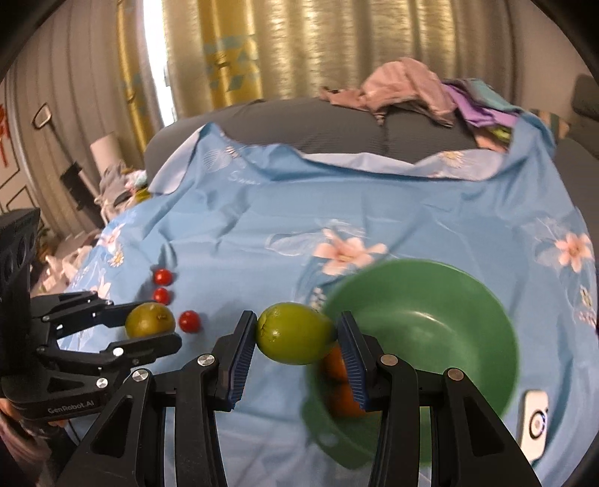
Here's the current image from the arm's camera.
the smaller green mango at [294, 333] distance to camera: 4.0 in
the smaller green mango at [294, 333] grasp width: 1.5 in
